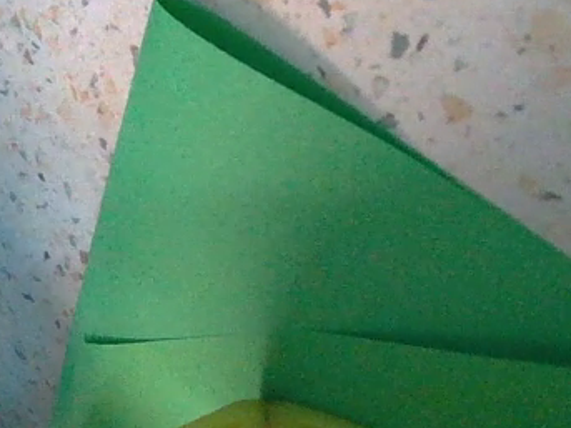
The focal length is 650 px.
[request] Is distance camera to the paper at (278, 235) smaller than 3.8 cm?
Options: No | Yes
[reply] No
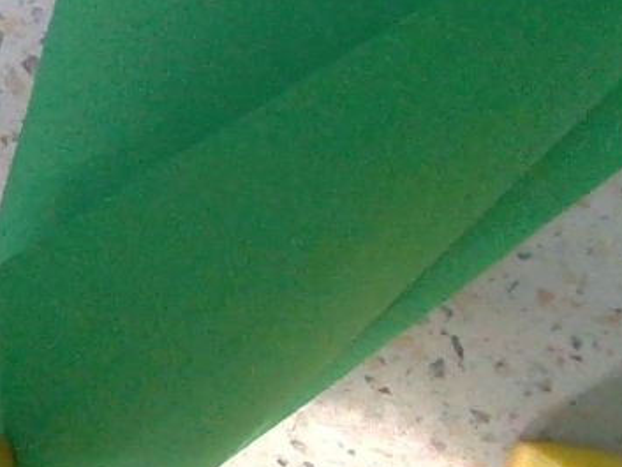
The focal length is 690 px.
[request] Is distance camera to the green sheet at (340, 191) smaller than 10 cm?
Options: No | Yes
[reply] Yes
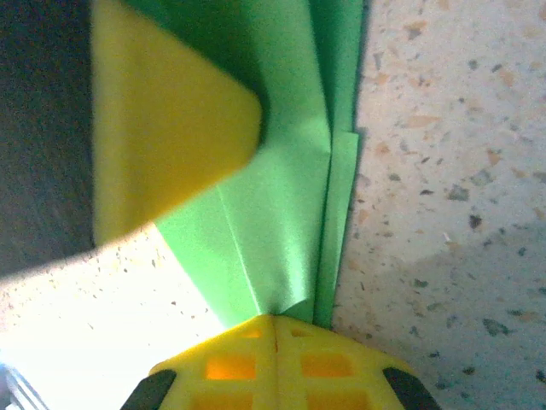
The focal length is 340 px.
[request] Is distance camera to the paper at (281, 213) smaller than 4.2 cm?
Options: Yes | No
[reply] No
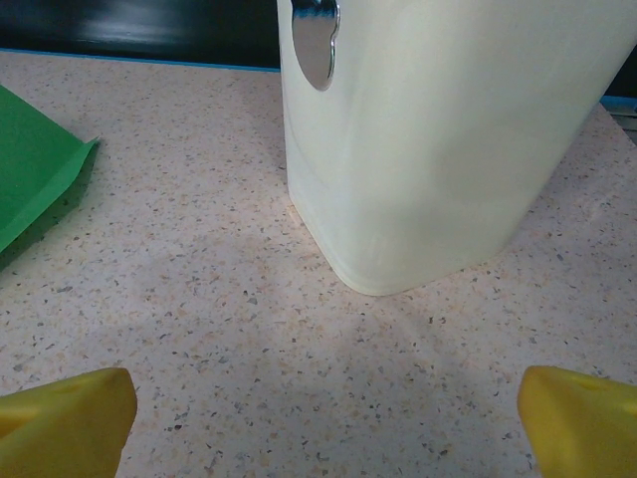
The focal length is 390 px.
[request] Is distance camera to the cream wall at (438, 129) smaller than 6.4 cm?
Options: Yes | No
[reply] No
